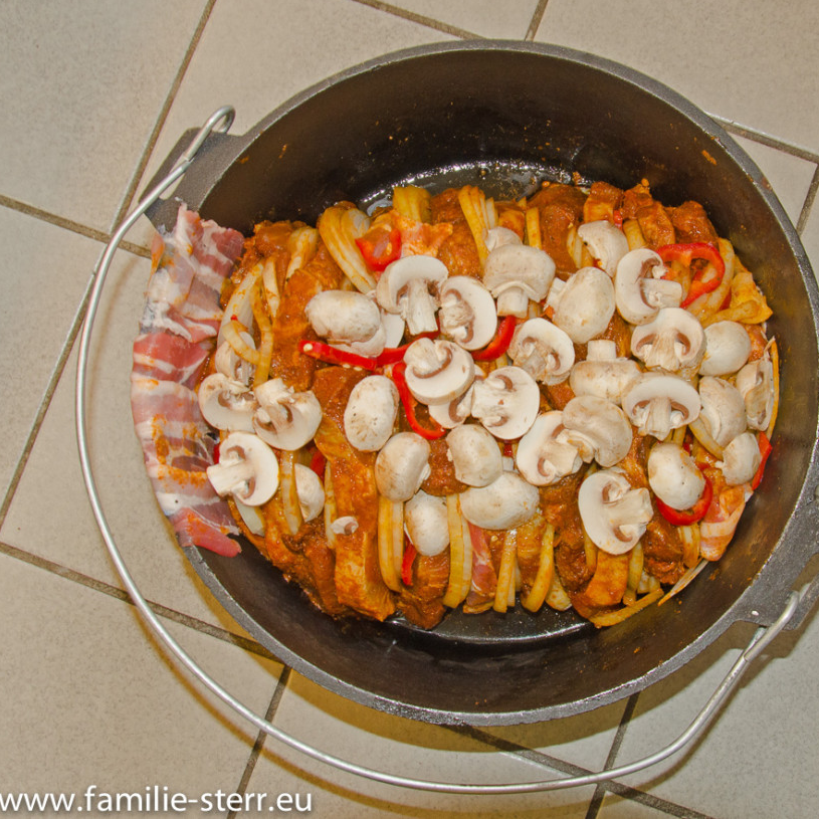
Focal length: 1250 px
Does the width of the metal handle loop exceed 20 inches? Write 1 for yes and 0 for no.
0
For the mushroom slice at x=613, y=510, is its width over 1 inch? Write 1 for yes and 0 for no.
1
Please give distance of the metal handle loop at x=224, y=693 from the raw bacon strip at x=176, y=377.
5.9 inches
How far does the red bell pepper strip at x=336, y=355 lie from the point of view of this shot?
22.4 inches
